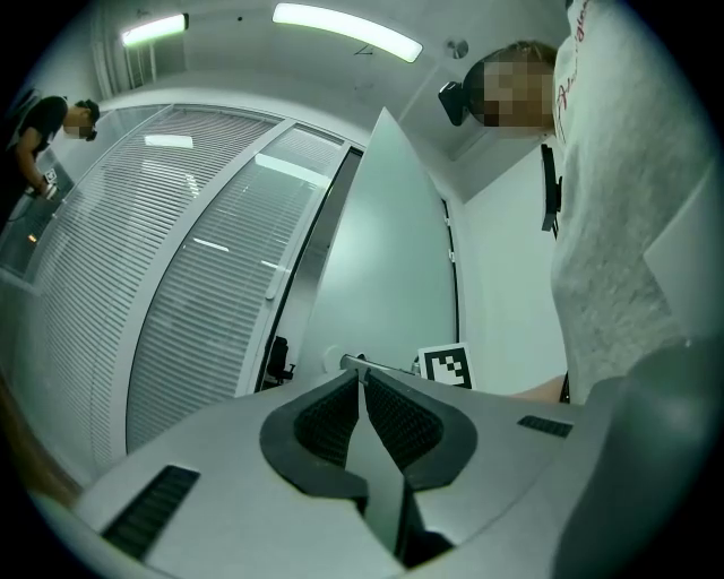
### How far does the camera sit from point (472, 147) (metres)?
1.539 metres

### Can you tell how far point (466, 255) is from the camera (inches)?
39.5 inches

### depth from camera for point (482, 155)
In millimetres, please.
1377 millimetres

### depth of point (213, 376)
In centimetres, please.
34.4 centimetres

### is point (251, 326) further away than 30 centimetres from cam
Yep

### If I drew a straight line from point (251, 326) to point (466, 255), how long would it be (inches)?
47.0 inches

